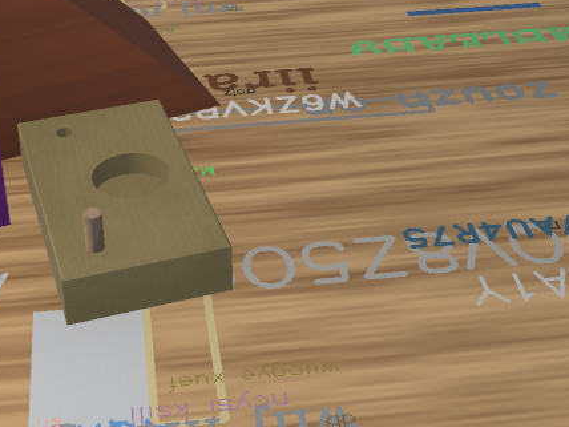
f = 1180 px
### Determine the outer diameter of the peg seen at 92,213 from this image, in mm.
4

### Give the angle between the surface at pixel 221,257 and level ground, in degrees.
90

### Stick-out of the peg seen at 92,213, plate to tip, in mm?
10

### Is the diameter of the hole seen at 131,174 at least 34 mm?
nope

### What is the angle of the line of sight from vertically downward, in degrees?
53

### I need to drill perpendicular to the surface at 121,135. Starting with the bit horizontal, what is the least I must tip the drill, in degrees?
90

